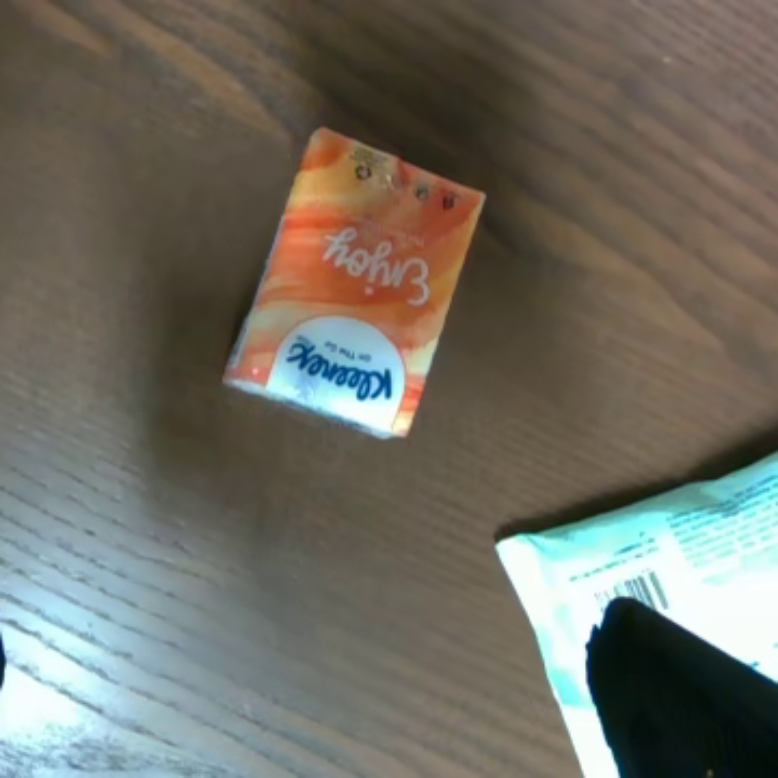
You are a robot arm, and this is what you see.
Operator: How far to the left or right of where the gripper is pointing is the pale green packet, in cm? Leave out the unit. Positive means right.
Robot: 14.4
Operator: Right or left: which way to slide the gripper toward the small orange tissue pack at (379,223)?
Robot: right
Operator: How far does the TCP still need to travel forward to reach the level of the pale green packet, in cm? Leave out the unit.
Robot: 9.5
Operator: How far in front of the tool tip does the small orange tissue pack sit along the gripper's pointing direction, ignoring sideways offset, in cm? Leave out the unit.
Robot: 12.3
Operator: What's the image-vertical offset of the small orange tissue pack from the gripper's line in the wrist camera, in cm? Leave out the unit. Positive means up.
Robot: 2.8
